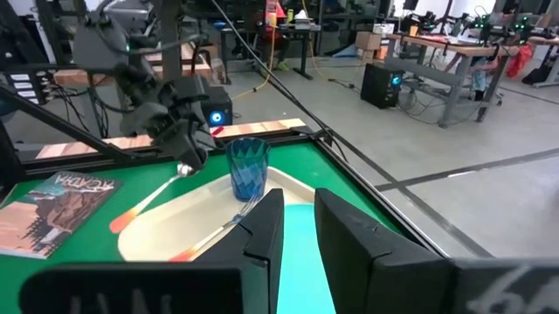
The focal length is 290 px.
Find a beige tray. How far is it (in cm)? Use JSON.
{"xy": [168, 229], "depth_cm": 51.9}
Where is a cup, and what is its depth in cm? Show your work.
Location: (247, 151)
Endpoints: (248, 138), (248, 200)
Apparent size = 200 - 138 = 62 px
True size ~ 12.7 cm
Depth = focal length * true size / apparent size = 290 * 12.7 / 62 = 59.4 cm
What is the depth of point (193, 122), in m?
0.459
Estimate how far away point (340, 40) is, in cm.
574.0
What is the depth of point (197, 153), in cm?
43.7
